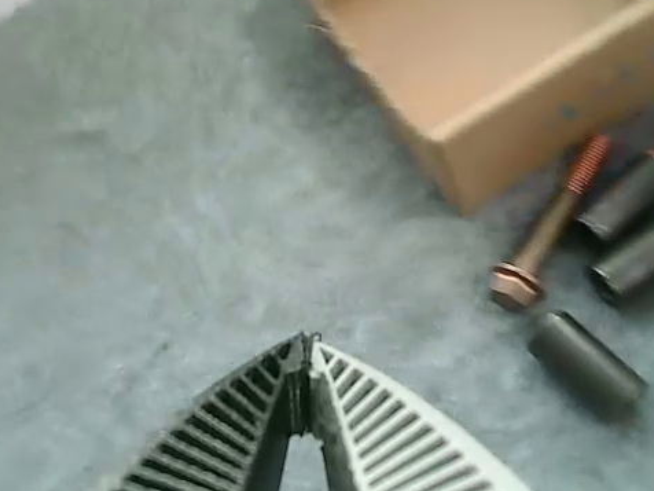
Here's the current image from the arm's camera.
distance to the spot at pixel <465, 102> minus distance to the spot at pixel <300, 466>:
40 mm.
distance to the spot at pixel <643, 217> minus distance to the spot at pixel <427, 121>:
-59 mm.
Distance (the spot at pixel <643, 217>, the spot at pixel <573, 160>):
38 mm.
